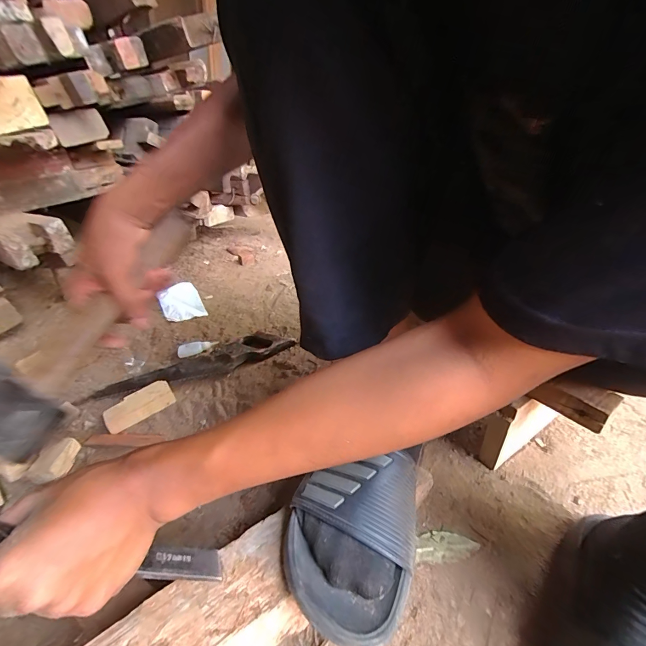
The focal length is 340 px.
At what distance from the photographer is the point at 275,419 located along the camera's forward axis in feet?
0.741

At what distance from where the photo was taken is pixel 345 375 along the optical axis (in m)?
0.224

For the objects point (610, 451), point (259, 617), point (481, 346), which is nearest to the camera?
point (481, 346)

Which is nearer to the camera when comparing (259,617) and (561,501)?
(259,617)

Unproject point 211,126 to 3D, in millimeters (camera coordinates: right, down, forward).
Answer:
(-124, -218, 382)

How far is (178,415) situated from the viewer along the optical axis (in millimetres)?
571

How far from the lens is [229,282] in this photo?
999mm

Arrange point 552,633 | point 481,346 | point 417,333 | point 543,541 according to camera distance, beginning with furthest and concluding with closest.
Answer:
1. point 543,541
2. point 552,633
3. point 417,333
4. point 481,346

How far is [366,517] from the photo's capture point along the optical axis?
27.4cm

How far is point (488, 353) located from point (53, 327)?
862 millimetres

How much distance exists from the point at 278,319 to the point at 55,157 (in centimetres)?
57.8

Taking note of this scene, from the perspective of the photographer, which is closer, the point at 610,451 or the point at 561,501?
the point at 561,501

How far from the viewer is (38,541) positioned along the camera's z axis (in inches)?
7.56

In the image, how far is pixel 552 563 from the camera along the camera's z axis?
1.145 ft

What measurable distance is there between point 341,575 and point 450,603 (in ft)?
0.490

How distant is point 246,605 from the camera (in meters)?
0.260

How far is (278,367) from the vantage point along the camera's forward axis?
0.651 meters

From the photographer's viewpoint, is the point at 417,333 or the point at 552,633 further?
the point at 552,633

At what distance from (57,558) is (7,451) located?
123 millimetres

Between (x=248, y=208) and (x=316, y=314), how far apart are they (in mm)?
1067

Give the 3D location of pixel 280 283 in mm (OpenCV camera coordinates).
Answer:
(-123, -114, 984)

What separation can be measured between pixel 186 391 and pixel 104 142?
57.8cm

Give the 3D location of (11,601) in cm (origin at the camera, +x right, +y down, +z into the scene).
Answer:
(-16.2, 14.5, 17.9)
